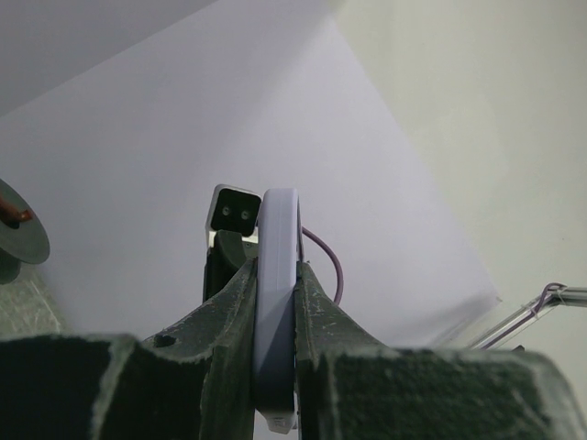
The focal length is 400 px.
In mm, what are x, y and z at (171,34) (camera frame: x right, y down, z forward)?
(-291, -445, 948)

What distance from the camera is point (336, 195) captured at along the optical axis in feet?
3.113

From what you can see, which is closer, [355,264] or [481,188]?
[355,264]

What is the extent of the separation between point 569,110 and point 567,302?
1.891 feet

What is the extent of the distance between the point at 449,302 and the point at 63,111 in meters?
1.018

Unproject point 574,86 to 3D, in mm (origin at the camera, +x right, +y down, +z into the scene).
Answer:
(790, -375, 1097)

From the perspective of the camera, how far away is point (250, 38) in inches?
38.02

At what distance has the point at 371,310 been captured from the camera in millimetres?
928

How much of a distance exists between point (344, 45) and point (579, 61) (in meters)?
0.691

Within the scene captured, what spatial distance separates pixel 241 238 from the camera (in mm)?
348

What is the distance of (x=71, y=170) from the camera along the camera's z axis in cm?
89.2

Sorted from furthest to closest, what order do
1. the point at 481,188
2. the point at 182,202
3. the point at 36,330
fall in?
the point at 481,188 → the point at 182,202 → the point at 36,330

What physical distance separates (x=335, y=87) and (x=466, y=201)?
446mm

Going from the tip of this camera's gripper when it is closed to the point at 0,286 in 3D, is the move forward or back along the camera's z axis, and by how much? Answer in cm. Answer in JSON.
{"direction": "forward", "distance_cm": 51.9}

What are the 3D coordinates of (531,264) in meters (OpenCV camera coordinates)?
(0.627, 0.117, 1.031)

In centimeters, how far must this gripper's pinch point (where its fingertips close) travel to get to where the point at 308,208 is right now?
78.8

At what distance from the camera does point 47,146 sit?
89.6 centimetres

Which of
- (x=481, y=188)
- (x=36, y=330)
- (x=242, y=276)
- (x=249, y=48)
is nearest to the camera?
(x=242, y=276)

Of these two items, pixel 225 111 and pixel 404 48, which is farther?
pixel 404 48

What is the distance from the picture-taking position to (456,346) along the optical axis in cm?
95.4

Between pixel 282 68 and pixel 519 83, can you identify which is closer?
pixel 282 68

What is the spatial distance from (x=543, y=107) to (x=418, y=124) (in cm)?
37.4

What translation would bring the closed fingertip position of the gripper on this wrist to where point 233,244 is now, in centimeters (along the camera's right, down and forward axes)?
(-4.5, 0.2, 18.4)

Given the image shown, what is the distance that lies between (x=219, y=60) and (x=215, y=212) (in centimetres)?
71.4

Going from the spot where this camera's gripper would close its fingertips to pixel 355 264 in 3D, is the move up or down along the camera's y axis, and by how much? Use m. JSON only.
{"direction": "down", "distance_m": 0.087}

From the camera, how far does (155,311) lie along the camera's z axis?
865 millimetres

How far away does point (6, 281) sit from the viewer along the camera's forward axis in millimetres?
689
